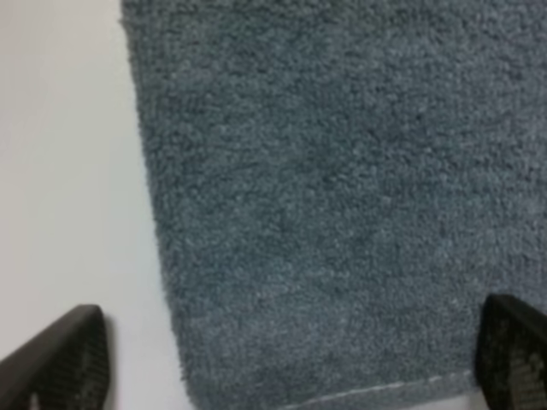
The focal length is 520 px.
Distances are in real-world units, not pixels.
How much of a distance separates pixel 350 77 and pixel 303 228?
0.033 meters

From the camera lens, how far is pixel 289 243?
11.2 centimetres

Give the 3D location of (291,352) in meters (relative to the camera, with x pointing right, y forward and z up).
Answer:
(0.003, 0.114, -0.032)

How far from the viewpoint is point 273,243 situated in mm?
112

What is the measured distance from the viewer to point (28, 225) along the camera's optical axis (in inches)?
4.64

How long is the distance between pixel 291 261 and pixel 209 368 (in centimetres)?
3.0

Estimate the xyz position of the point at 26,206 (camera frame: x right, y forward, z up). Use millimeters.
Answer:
(-56, 117, 0)

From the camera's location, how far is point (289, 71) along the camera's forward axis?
10.8 cm

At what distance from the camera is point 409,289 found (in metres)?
0.114

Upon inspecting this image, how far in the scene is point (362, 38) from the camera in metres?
0.107

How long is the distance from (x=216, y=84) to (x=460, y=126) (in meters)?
0.051

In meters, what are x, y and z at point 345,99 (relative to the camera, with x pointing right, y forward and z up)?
(0.015, 0.108, 0.022)

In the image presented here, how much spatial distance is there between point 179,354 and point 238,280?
0.023 meters

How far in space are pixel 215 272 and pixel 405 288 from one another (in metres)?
0.041

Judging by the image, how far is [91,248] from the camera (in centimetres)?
11.9

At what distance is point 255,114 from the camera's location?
0.356ft

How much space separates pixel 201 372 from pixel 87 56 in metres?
0.073

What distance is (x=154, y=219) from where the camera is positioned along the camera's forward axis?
116 millimetres
